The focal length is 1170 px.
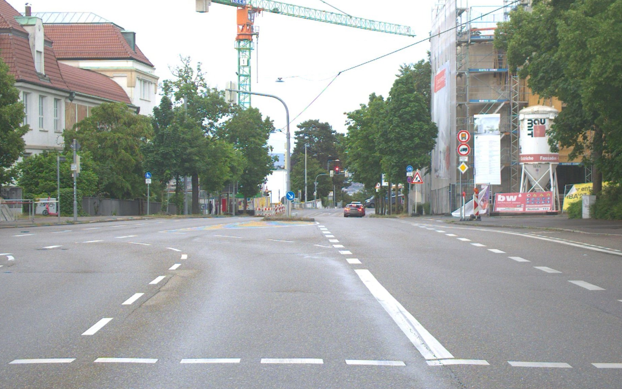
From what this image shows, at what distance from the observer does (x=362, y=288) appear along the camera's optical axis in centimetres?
1710

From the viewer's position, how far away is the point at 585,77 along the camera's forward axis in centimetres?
4132

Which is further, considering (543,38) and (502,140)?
(502,140)

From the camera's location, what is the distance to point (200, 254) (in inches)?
970

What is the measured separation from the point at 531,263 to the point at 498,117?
50.0 metres

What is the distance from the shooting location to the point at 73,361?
986 cm

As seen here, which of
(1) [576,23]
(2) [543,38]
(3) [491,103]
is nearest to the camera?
(1) [576,23]

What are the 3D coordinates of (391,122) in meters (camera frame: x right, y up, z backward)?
(5.34, 4.74, -77.48)

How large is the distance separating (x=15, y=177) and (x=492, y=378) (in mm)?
58403

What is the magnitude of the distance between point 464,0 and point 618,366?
67.6 m

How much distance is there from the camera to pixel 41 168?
68072 mm

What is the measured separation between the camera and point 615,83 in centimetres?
3909

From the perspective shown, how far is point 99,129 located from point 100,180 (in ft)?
40.8

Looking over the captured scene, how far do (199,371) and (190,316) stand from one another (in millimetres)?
3823

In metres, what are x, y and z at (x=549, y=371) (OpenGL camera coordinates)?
(1.96, -1.44, -9.60)

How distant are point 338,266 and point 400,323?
8812 mm

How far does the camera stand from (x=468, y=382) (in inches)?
357

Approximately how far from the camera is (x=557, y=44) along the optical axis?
4841 centimetres

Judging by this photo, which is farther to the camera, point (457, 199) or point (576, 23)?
point (457, 199)

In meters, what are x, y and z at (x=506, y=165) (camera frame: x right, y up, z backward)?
(12.01, 1.74, -71.79)

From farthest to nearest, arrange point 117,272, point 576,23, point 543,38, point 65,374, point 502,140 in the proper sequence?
point 502,140 → point 543,38 → point 576,23 → point 117,272 → point 65,374

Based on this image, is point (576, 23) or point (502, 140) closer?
point (576, 23)

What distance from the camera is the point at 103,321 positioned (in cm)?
1277
